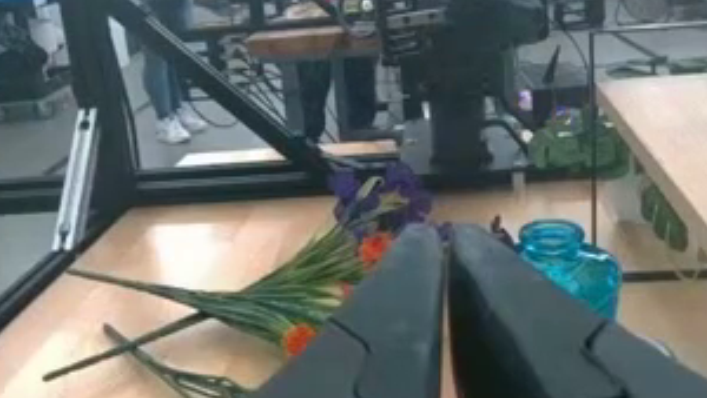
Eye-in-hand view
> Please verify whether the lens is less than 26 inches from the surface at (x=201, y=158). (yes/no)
No.
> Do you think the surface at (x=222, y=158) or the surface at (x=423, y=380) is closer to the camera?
The surface at (x=423, y=380).
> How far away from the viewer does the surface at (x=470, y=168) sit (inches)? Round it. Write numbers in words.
Twenty-nine inches.
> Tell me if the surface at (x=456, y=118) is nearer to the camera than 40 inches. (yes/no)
Yes.
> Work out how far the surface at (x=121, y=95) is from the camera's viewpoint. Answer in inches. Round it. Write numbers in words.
Thirty inches.
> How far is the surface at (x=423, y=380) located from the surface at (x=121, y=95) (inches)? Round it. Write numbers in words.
Twenty-nine inches.
